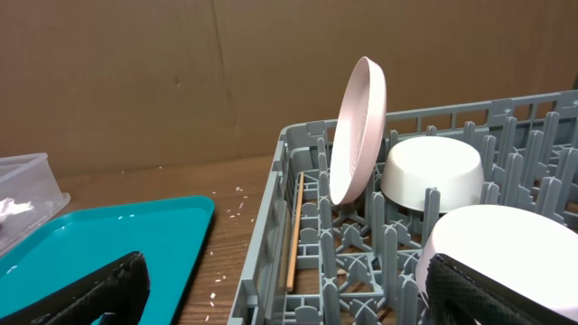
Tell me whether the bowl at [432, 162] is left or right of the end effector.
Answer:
right
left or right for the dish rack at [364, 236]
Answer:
right
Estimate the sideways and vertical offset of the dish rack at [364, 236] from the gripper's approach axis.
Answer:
94 mm to the right, then 162 mm down
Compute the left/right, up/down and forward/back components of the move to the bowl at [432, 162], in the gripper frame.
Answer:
158 mm to the right, then 62 mm down, then 219 mm forward
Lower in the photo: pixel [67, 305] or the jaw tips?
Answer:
pixel [67, 305]
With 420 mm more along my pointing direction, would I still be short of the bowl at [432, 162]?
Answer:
no
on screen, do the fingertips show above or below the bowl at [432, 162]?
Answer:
below
